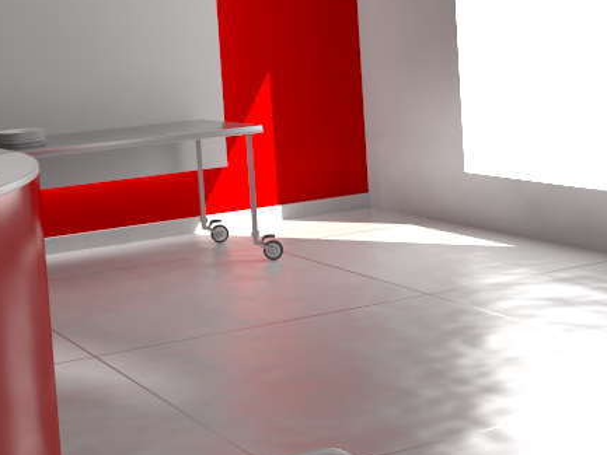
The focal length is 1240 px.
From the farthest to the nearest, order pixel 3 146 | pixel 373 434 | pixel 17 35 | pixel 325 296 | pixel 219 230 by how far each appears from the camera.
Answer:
1. pixel 219 230
2. pixel 17 35
3. pixel 3 146
4. pixel 325 296
5. pixel 373 434

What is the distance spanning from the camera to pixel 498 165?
6987 mm

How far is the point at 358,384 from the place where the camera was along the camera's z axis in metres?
4.15

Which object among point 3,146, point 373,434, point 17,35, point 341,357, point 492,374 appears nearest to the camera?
point 373,434

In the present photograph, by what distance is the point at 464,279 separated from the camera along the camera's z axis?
5.62 meters

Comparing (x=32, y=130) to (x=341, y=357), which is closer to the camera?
(x=341, y=357)

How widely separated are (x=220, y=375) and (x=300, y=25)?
11.6 ft

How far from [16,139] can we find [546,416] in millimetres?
3043

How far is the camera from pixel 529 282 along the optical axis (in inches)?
216

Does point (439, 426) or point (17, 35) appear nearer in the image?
point (439, 426)

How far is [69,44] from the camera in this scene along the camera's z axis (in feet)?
21.0

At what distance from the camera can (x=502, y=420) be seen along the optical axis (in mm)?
3736

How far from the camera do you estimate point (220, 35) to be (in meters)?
7.16

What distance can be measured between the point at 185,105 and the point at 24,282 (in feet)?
13.1

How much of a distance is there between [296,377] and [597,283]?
1721 mm

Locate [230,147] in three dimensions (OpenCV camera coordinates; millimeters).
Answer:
(-428, -468, 7277)

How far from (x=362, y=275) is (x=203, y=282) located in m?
0.74

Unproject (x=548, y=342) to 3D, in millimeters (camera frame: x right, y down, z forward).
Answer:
(864, 400, 4538)

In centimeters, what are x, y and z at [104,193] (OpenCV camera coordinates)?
(-112, -19, 692)

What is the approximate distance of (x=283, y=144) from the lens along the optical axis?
7.45 meters

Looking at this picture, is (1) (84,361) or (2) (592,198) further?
(2) (592,198)

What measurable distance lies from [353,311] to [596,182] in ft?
5.66

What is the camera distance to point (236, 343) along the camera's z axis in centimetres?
474
